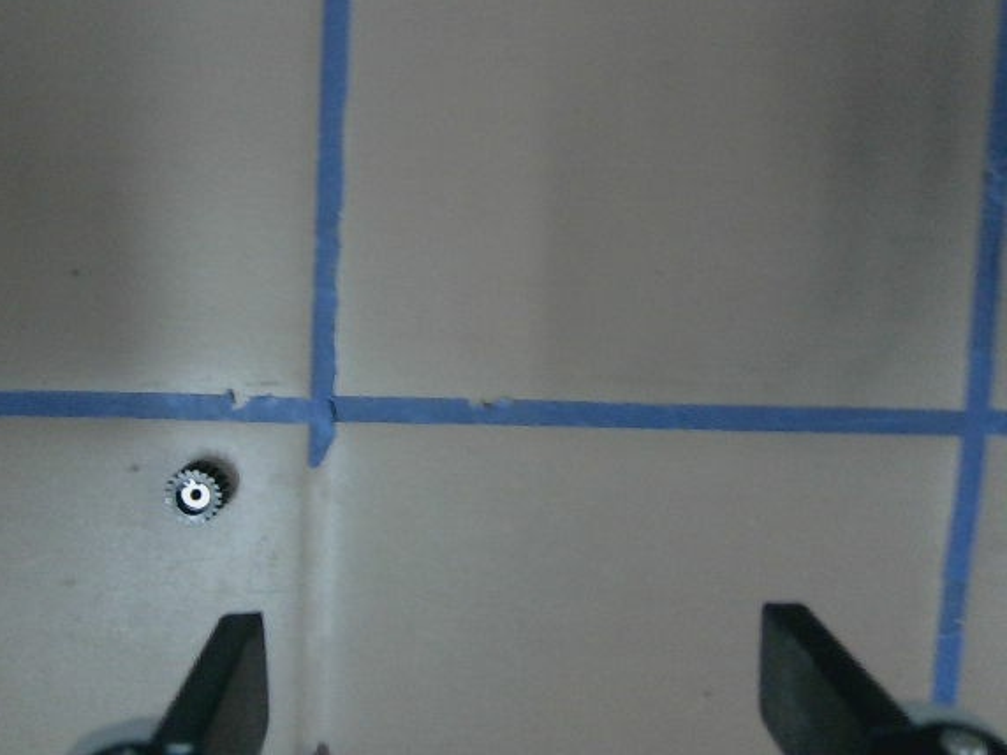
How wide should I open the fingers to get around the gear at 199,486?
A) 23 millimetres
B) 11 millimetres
A
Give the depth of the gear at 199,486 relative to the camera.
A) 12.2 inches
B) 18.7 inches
A
